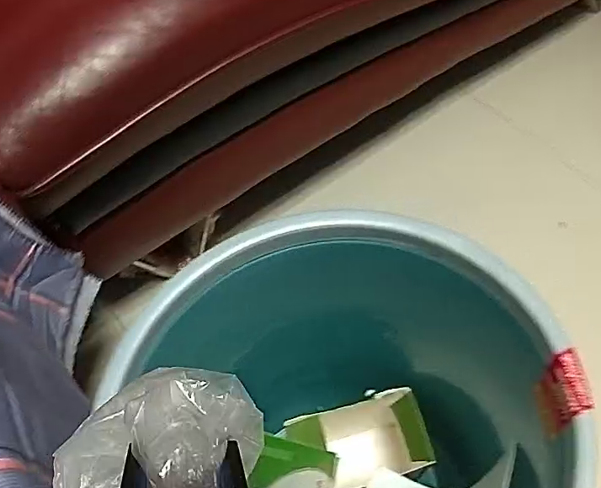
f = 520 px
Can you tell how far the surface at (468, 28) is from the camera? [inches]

31 inches

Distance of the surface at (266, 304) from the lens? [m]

0.29 meters

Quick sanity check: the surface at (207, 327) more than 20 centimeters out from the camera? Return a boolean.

true

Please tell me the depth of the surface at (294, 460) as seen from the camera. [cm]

26 centimeters

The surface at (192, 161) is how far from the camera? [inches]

24 inches

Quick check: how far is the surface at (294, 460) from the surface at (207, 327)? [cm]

9 centimeters

